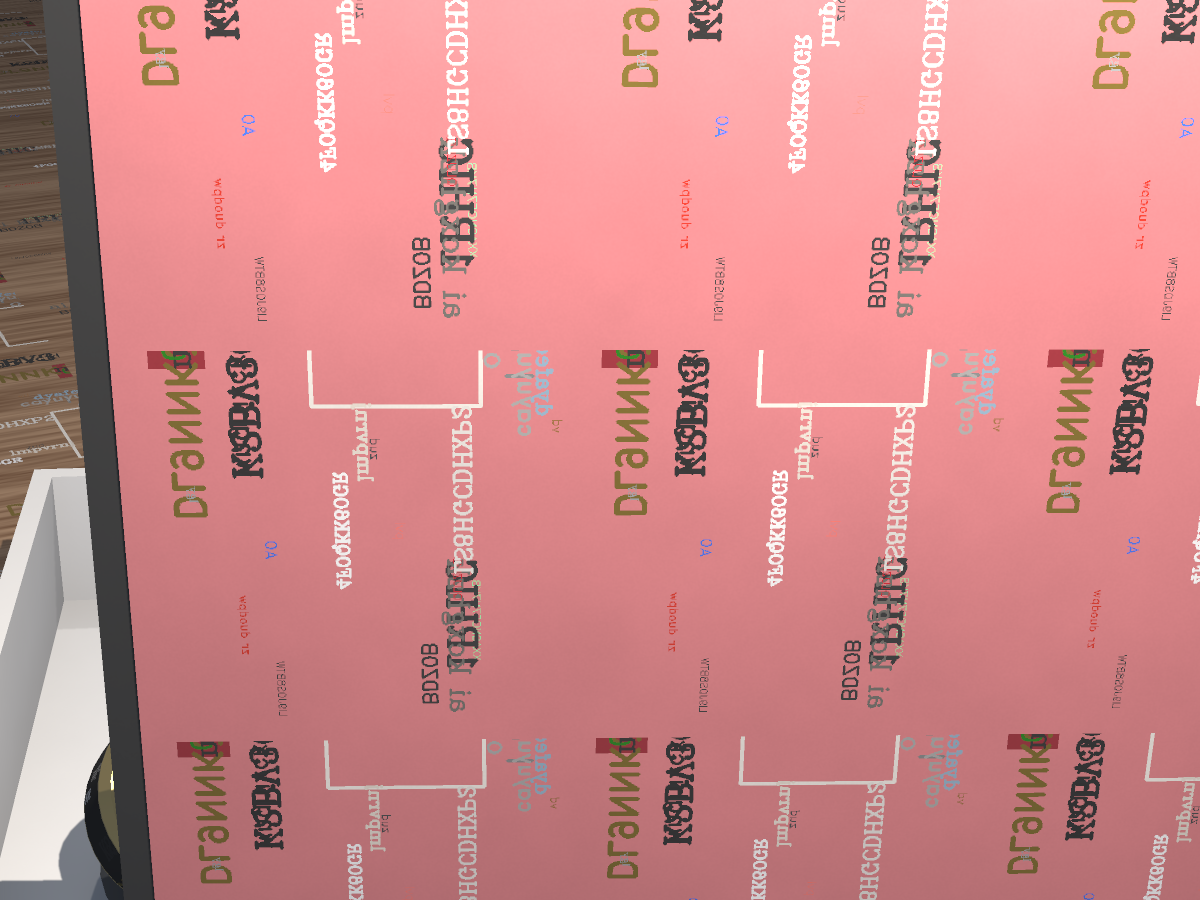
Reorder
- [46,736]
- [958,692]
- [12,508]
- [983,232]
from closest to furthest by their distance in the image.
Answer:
1. [983,232]
2. [958,692]
3. [46,736]
4. [12,508]

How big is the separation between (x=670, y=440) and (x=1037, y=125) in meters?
0.125

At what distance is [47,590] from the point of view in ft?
3.577

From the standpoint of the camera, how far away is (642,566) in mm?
594

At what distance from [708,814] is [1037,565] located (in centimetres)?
11.9

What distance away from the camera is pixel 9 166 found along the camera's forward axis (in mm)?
1875

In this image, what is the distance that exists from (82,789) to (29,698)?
0.065 m

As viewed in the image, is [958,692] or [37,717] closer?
[958,692]

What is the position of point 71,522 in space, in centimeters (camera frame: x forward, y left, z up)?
(112.9, 27.5, -3.8)

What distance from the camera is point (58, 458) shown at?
1320mm

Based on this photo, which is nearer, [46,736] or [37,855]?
[37,855]

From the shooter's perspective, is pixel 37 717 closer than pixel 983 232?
No

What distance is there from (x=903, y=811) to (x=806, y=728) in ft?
0.135

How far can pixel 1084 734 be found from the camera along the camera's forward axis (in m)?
0.622

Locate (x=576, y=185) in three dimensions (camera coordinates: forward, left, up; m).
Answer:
(0.549, 0.006, 0.067)

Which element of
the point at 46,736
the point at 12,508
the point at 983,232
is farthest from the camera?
the point at 12,508

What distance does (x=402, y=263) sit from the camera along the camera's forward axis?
55.5 centimetres

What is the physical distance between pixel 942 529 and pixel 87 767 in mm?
538

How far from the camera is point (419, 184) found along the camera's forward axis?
1.795ft

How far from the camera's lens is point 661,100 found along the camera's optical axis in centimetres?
54.1

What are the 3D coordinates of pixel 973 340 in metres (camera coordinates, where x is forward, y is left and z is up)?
(0.571, -0.098, 0.029)

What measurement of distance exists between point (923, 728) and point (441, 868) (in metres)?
0.145

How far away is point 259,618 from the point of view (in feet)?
1.954
